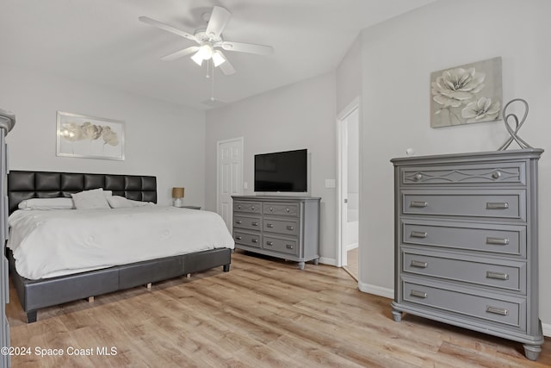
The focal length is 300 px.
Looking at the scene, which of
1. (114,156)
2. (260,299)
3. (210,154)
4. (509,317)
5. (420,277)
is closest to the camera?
(509,317)

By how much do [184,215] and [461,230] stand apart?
2725mm

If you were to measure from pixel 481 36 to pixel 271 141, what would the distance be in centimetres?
319

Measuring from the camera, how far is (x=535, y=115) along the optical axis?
2248 millimetres

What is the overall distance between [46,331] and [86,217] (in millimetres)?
994

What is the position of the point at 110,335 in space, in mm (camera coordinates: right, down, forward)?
(-1183, 1087, 2164)

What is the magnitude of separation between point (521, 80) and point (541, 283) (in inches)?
59.9

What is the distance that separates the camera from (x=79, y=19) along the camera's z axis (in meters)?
2.99

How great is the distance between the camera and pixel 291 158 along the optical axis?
15.1 feet

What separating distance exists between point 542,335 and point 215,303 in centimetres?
245

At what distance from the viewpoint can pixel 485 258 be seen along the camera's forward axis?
2.06 metres

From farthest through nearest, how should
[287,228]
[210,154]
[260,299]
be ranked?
[210,154]
[287,228]
[260,299]

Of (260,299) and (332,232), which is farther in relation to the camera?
(332,232)

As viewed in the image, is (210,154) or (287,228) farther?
(210,154)

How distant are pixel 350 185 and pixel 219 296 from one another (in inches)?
167

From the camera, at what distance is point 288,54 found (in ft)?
12.4

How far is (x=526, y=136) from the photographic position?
7.47ft

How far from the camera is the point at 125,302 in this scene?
2.81 metres

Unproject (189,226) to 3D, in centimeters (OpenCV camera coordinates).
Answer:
(-98, 48, 346)

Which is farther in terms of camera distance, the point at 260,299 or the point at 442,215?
the point at 260,299

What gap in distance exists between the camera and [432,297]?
2.26m

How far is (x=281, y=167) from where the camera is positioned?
188 inches

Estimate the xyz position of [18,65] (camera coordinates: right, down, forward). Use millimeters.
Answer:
(-3528, -1619, 4141)
